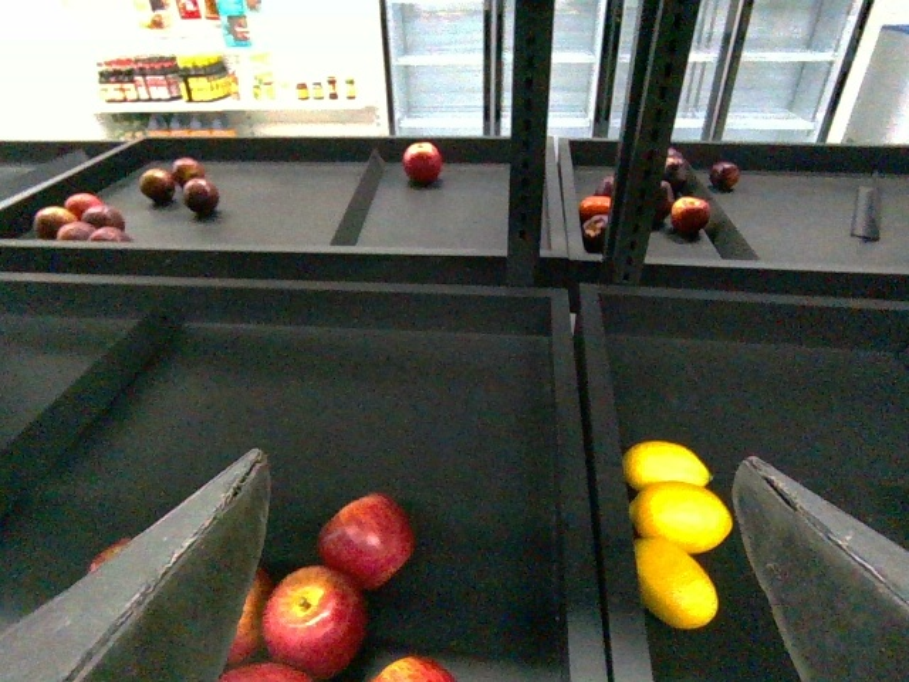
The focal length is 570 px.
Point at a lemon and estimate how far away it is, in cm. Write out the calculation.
Pixel: (676, 588)
Endpoints: (671, 543), (684, 629)
Size in the image = √((684 - 671)² + (629 - 543)²) = 87 px
True size ≈ 6.9 cm
Depth = focal length · true size / size in the image = 570 · 6.9 / 87 = 45.2 cm
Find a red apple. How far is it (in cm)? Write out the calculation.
Pixel: (367, 539)
Endpoints: (339, 570), (401, 508)
Size in the image = √((401 - 339)² + (570 - 508)²) = 88 px
True size ≈ 7.9 cm
Depth = focal length · true size / size in the image = 570 · 7.9 / 88 = 51.2 cm
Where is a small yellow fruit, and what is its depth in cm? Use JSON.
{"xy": [651, 462], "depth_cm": 58.0}
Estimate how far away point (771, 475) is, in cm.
9.3
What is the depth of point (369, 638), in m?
0.468
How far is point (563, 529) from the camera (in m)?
0.499
